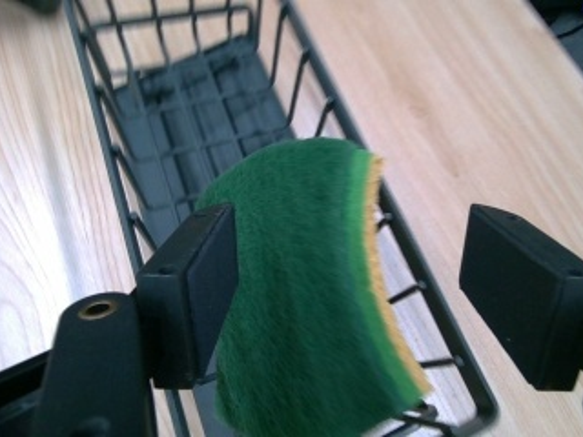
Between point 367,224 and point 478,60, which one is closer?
point 367,224

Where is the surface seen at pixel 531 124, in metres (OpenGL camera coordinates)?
(0.193, 0.076, -0.305)

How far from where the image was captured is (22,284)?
21.5 cm

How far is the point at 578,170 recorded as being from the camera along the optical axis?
29.4 cm

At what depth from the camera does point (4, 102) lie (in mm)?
252

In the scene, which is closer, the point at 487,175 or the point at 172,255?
the point at 172,255

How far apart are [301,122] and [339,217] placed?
0.168 metres

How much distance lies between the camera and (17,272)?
0.712ft

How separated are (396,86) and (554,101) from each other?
0.143 meters

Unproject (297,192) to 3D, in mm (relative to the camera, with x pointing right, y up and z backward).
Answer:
(2, 9, -131)

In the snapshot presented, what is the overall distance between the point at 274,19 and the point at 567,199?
0.262m

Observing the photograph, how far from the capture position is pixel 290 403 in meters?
0.118

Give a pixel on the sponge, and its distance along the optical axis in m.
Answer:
(306, 274), 0.121 m

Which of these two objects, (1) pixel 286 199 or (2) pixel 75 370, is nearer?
(2) pixel 75 370

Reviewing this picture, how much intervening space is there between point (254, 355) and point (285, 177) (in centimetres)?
6.0

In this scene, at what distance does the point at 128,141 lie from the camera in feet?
0.776

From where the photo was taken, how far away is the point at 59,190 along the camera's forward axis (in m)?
0.236

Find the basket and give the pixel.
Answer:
[113,135]

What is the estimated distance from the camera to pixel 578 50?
4.530ft
